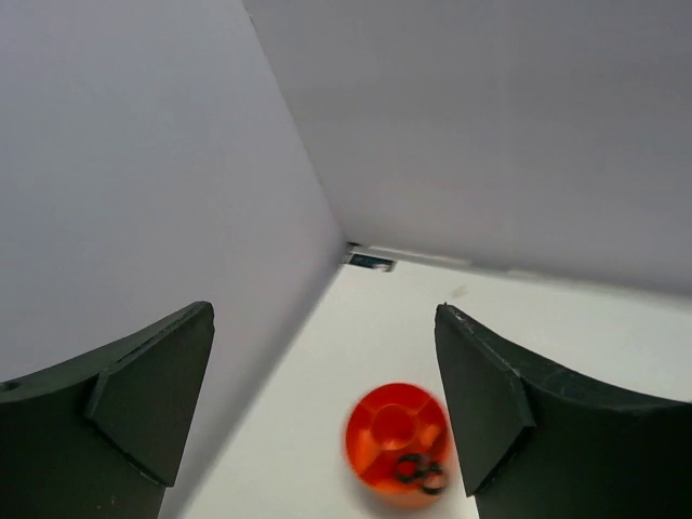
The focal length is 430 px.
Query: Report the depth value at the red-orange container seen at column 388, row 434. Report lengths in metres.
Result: 0.572
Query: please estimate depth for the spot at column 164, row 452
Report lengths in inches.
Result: 4.3
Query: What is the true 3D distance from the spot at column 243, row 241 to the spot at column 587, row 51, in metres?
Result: 0.567
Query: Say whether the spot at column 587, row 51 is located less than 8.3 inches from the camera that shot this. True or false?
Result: False.
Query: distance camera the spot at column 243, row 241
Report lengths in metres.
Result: 0.751
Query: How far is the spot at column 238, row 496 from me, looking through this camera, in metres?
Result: 0.670
